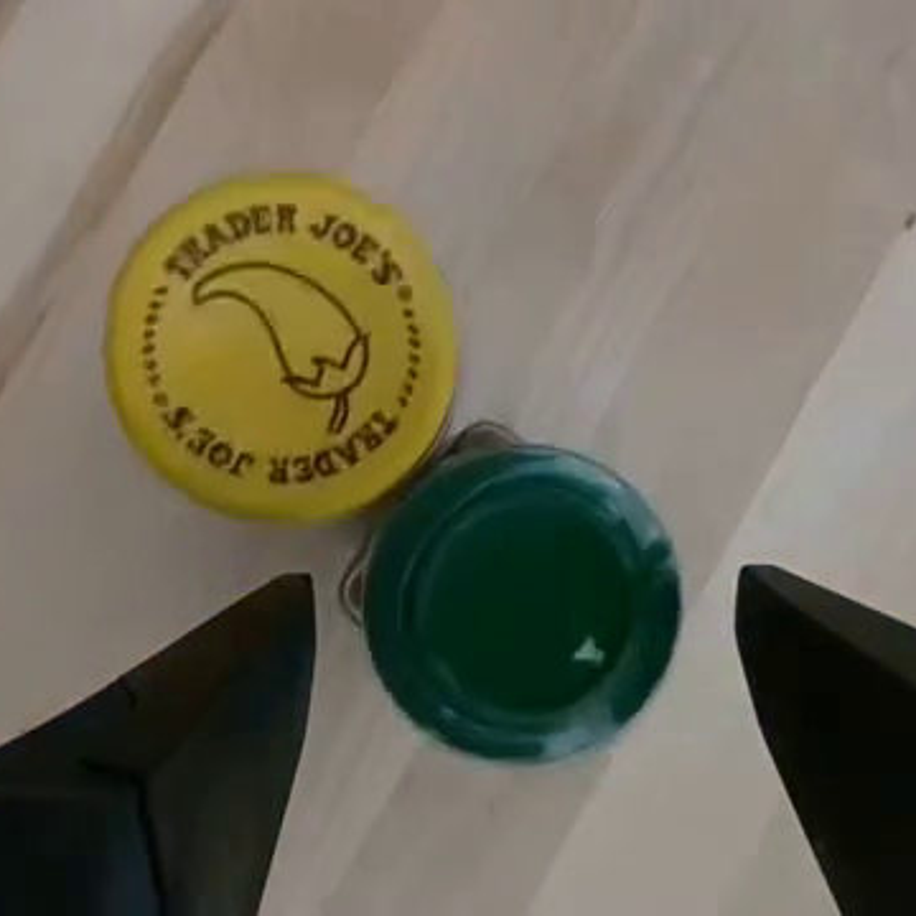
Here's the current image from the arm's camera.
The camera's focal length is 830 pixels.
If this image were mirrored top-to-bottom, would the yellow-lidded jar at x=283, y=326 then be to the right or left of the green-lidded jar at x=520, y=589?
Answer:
left
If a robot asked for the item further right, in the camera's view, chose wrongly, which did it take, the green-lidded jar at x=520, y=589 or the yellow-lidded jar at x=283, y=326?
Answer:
the yellow-lidded jar
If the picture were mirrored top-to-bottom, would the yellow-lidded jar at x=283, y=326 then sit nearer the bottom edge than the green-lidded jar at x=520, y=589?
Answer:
yes
